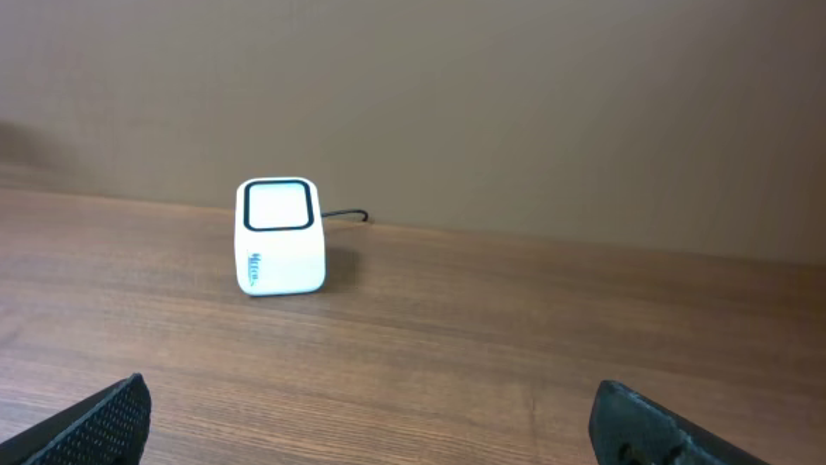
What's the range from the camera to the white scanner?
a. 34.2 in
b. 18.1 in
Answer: b
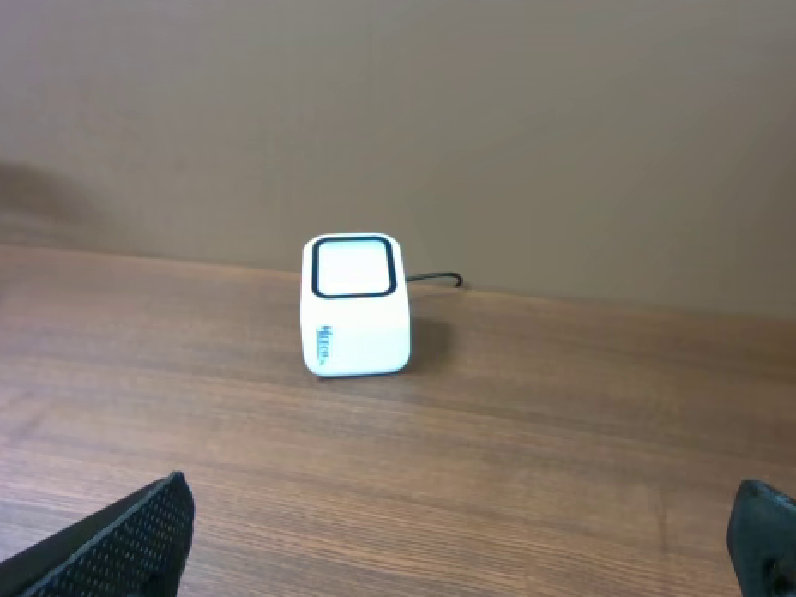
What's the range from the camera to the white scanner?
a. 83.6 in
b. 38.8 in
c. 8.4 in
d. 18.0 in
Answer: d
